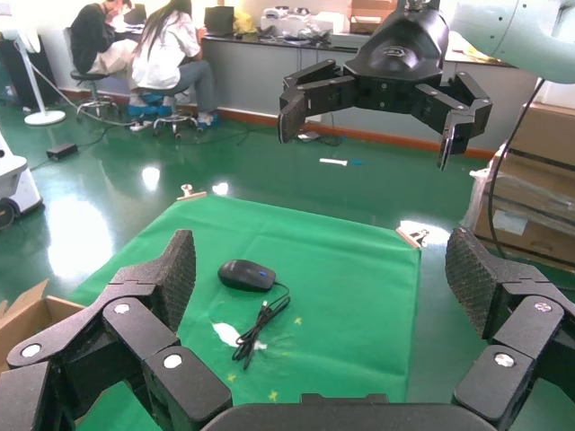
Looking at this photo, what's the depth of the black mouse @ x=245, y=275?
Answer: Approx. 69.5cm.
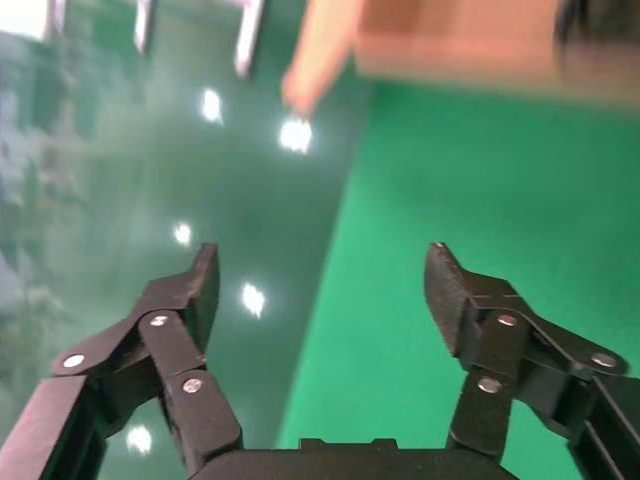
Looking at this photo, what's the depth of the spot at pixel x=563, y=308?
Answer: Approx. 24.5cm.
